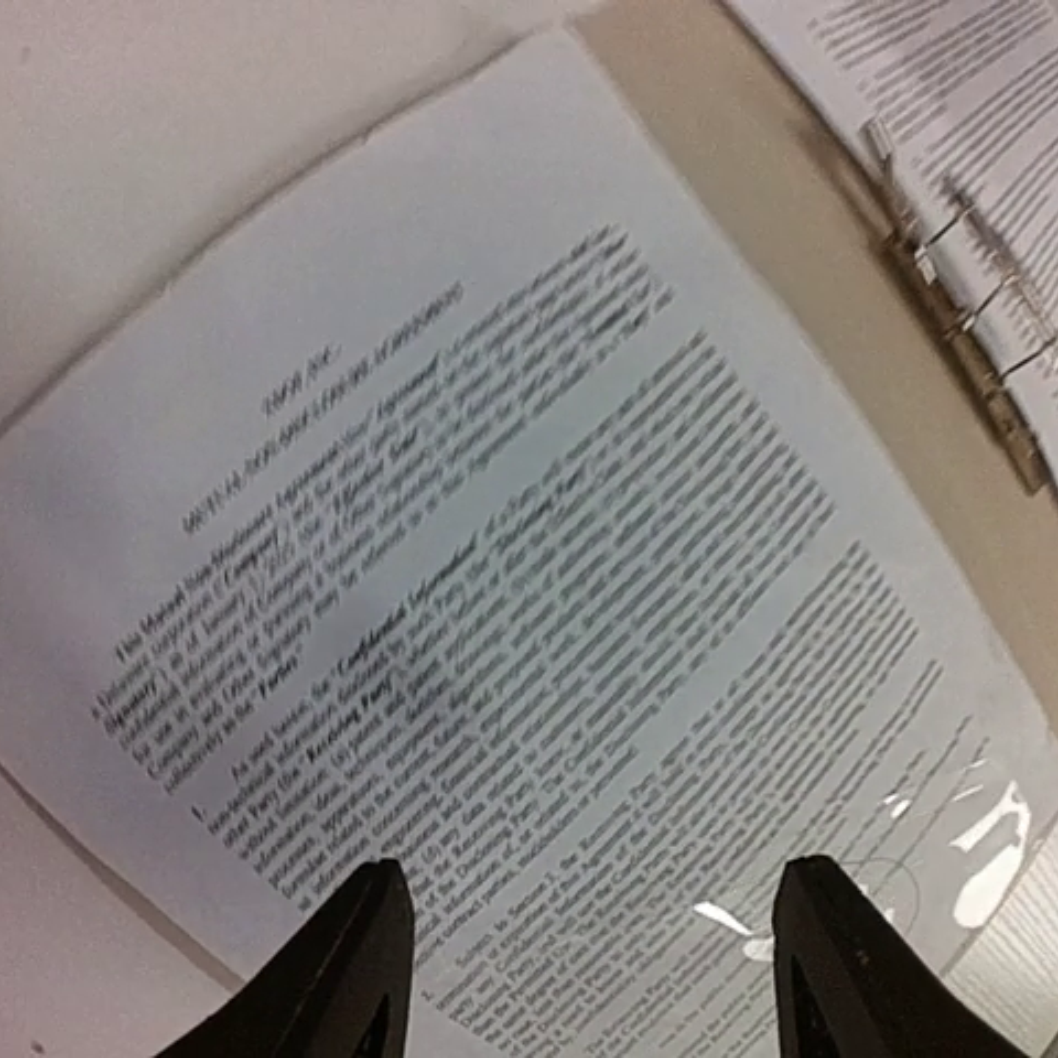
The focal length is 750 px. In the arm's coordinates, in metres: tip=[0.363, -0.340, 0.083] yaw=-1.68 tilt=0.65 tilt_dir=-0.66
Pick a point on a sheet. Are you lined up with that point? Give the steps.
Sheet: pixel (463, 541)
Going straight down, the gripper lands at: (476, 785)
Error right in the picture ~ -0.003 m
Error up in the picture ~ 0.054 m
Picture right, in the arm's axes = (cos(yaw), sin(yaw)) = (cos(-1.68), sin(-1.68)) = (-0.109, -0.994)
Picture up, in the arm's axes = (-sin(yaw), cos(yaw)) = (0.994, -0.109)
Move = error right * picture right + error up * picture up = -0.003 * (-0.109, -0.994) + 0.054 * (0.994, -0.109) = (0.054, -0.003) m
New position = tip + move = (0.363, -0.340) + (0.054, -0.003) = (0.417, -0.343) m
Length of the move = sqrt(0.054**2 + (-0.003)**2) = 0.054 m
Lined up (within 0.02 m)? 0.054 >= 0.02, so no
